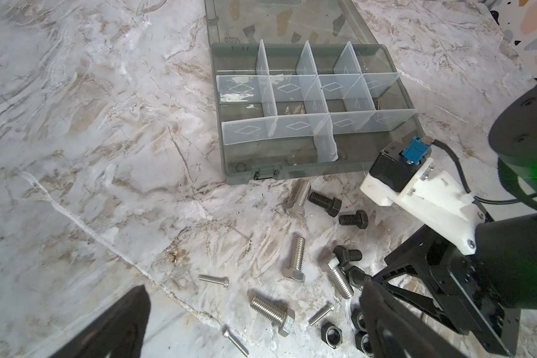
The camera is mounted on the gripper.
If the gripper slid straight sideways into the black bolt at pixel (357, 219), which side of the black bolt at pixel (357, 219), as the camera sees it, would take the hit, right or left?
left
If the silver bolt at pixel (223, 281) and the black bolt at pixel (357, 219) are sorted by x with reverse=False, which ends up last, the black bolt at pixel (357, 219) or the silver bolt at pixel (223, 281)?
the black bolt
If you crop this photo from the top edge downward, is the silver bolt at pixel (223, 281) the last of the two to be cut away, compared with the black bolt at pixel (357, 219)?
yes
